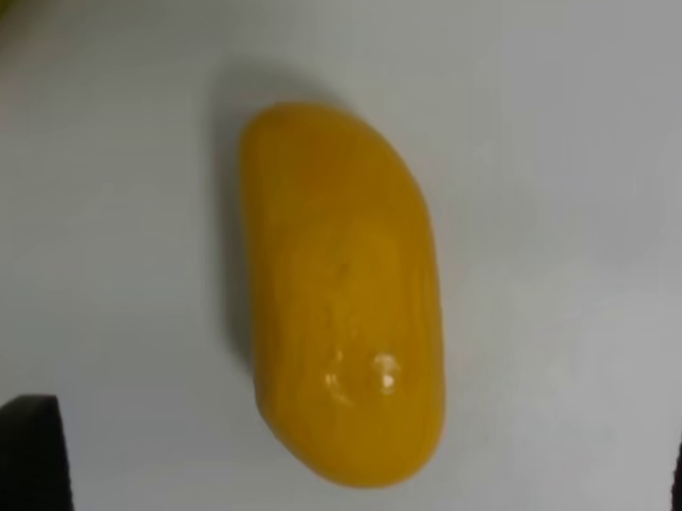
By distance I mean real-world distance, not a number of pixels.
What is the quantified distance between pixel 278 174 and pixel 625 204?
0.119 meters

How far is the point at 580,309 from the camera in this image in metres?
0.276

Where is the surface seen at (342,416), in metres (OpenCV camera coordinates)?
(0.000, 0.046, 0.238)

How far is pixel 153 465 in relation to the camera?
0.907 ft

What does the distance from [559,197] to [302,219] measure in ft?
0.303

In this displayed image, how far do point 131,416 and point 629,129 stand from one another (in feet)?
0.619

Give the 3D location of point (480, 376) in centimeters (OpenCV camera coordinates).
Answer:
(4.7, 4.1, 27.7)

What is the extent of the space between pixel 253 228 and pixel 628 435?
14.8cm

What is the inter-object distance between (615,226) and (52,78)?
0.187 m

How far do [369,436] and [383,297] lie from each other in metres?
0.041

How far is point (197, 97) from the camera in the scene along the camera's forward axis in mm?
262

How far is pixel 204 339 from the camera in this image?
272 mm

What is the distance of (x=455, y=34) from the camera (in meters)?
0.264

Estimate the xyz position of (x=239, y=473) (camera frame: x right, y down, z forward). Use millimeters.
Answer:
(-34, 73, 278)

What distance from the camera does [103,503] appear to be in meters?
0.278

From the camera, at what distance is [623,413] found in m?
0.281

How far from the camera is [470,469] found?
28.1cm

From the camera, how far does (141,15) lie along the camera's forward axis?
25.9 cm
